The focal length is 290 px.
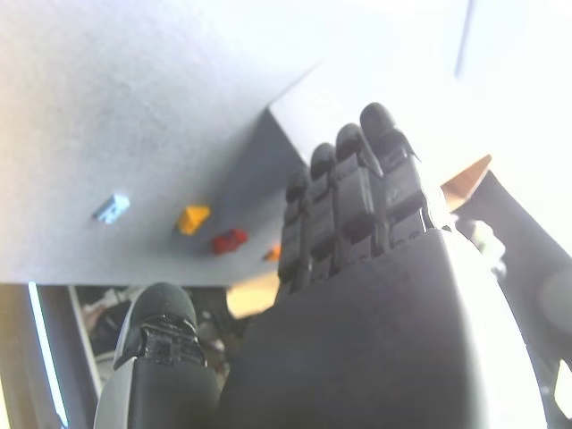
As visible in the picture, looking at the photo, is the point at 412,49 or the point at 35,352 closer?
the point at 412,49

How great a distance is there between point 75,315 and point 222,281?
0.299 m

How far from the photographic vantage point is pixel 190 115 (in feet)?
0.879

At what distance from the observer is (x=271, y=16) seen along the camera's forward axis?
22.9 centimetres

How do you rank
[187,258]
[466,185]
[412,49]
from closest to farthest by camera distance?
[412,49] → [466,185] → [187,258]

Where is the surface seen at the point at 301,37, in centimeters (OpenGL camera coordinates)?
(-0.4, 16.8, -25.9)

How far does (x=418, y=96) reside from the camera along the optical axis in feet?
0.830

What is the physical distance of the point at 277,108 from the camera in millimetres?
298

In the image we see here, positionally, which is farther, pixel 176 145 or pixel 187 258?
pixel 187 258

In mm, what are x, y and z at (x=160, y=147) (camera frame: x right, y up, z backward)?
(-139, 77, -281)

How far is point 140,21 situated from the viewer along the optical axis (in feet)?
0.618

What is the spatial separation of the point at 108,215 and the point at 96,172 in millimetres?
54

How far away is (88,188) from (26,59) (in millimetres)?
127

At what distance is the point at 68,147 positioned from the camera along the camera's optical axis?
0.234 metres

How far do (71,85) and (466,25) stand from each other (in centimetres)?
41.8

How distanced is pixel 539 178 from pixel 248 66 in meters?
0.455

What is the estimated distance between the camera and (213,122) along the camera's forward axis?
28.8 centimetres

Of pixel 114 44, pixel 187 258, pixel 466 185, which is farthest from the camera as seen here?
pixel 187 258

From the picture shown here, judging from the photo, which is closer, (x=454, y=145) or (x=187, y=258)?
(x=454, y=145)

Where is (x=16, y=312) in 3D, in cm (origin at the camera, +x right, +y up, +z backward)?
(-51.2, -14.9, -50.8)

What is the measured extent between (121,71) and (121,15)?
3.8 centimetres

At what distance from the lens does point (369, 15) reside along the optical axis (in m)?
0.275

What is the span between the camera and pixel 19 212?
260mm
